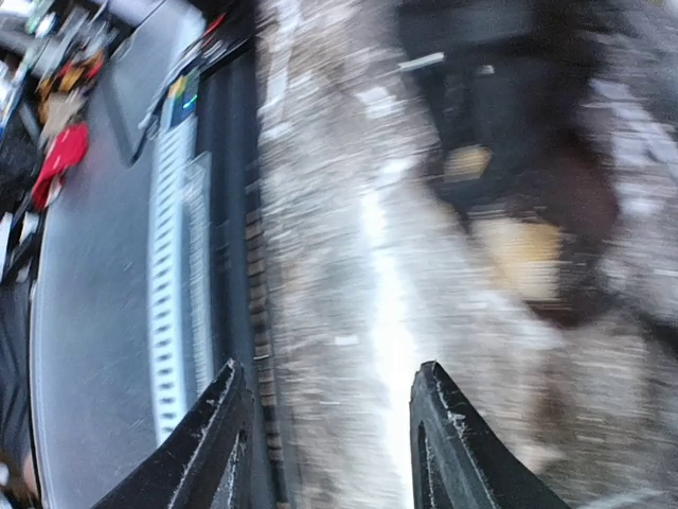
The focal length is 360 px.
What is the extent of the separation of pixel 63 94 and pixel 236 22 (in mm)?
470

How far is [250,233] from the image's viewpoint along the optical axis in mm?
227

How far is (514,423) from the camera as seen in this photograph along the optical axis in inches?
5.06

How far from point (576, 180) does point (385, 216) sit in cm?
9.6

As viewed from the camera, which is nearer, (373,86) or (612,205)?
(612,205)

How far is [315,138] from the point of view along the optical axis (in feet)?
0.711

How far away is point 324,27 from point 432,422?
27.0 centimetres

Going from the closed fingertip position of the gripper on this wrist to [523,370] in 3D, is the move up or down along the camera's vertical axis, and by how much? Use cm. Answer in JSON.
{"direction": "down", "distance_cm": 1.8}

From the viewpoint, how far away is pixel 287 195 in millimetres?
218

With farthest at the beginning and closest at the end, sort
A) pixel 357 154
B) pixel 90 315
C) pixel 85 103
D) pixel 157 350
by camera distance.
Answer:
pixel 85 103 > pixel 90 315 > pixel 157 350 > pixel 357 154

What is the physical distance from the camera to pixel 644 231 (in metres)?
0.114

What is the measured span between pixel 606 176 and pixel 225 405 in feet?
0.558

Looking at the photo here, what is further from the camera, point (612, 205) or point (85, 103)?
point (85, 103)

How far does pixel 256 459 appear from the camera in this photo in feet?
0.620

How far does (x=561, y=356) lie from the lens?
125 mm

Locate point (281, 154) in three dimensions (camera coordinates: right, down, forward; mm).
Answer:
(-31, -66, 229)

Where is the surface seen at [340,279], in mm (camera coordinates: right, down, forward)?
(6, 12, 187)

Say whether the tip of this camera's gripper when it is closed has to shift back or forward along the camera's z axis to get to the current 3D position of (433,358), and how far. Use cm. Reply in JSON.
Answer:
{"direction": "forward", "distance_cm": 7.3}

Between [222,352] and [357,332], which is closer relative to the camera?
[357,332]

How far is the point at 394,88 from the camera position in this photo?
0.195 m

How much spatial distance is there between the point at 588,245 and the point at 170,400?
0.271 meters

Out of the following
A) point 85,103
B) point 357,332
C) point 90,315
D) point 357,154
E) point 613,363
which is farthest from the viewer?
point 85,103

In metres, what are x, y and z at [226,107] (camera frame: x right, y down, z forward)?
(-0.084, -0.122, 0.275)

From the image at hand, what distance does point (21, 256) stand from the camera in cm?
53.0

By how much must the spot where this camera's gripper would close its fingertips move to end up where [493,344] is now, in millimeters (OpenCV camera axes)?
(69, 8, 61)

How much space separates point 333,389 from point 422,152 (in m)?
0.130

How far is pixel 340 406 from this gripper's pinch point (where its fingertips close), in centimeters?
10.2
